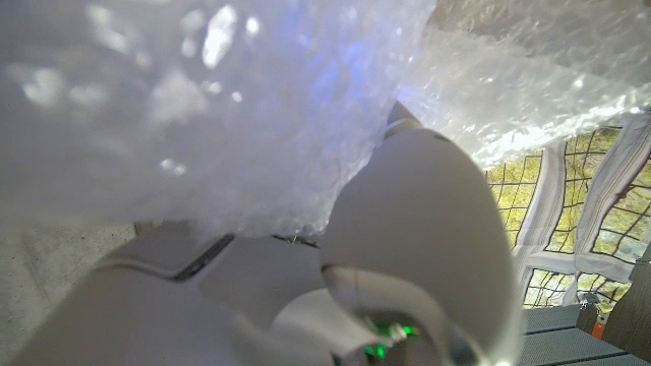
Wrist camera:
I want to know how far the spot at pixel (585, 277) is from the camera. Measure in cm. Depth: 78.6cm.
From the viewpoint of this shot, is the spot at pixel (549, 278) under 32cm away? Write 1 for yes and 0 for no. 0
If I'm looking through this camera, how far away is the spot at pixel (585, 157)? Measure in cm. Estimated at 68.0cm.
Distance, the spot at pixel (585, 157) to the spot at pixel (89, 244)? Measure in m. Approximately 1.314m.
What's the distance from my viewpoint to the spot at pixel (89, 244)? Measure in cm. 48.2cm, roughly.
